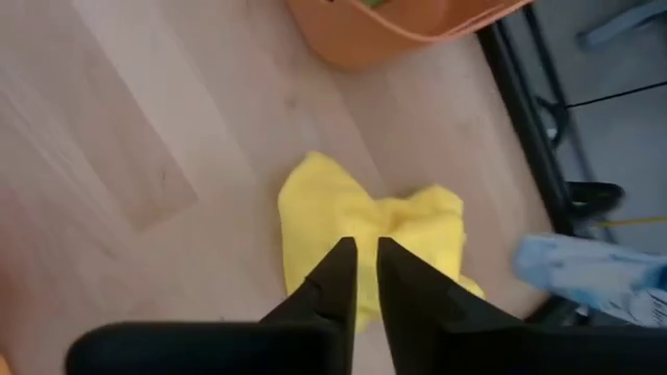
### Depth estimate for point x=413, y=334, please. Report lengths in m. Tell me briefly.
In camera coordinates, point x=413, y=334 has a depth of 0.070 m.

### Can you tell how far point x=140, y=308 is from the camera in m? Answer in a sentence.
The distance from the camera to point x=140, y=308 comes out to 0.244 m.

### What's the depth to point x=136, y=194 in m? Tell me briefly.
In camera coordinates, point x=136, y=194 has a depth of 0.239 m.

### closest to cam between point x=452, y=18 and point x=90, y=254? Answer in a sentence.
The nearer to the camera, of point x=452, y=18 and point x=90, y=254, is point x=90, y=254.

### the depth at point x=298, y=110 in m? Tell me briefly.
The distance from the camera to point x=298, y=110 is 0.276 m.

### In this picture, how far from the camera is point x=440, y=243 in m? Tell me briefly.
Along the camera's viewing axis, point x=440, y=243 is 0.234 m out.

